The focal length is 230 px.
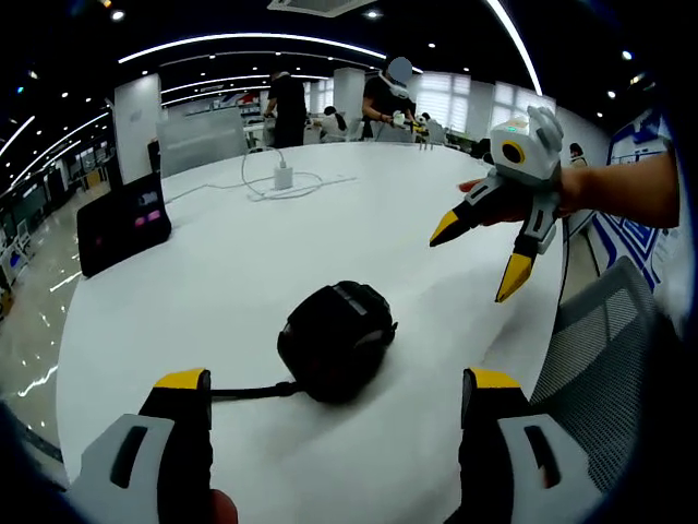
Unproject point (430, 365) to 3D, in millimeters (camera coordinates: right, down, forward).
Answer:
(85, 96, 197)

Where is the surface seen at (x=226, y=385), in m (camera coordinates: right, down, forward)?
(-0.104, 0.108, 0.168)

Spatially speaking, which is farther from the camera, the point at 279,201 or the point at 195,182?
the point at 195,182

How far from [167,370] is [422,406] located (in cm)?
24.5

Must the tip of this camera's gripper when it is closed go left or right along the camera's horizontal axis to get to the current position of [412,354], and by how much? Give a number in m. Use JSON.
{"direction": "right", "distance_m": 0.065}

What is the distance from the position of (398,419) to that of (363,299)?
10.9cm

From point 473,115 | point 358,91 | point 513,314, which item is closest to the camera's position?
point 513,314

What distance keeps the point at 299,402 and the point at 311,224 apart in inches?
11.81

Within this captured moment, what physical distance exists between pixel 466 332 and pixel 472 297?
65 mm

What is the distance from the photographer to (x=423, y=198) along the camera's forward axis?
54.5 cm

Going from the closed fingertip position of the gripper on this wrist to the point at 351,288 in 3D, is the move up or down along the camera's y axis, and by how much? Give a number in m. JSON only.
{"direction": "up", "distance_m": 0.043}

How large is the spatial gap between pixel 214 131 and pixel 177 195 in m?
0.525

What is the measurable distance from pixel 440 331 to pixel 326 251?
19.2 centimetres

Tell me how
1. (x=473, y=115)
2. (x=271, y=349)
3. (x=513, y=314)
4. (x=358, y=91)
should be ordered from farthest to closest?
(x=358, y=91) > (x=473, y=115) > (x=513, y=314) > (x=271, y=349)

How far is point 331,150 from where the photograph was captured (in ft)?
3.318

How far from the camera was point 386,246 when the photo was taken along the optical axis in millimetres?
356

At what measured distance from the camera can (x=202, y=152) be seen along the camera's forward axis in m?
0.833

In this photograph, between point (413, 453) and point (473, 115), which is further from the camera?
point (473, 115)

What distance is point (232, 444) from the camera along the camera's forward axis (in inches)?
4.93

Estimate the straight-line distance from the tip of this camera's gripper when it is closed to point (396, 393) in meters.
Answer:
0.090

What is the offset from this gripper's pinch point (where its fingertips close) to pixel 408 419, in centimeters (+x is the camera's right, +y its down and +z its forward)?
(5.1, 6.9, 3.9)

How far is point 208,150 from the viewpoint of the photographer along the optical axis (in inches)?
33.44

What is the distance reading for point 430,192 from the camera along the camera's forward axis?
0.588 metres

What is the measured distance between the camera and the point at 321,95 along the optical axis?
5.314 metres

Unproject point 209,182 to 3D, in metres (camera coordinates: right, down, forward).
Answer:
(-0.418, -0.261, 0.611)

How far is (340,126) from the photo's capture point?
2909mm

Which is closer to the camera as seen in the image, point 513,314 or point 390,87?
point 513,314
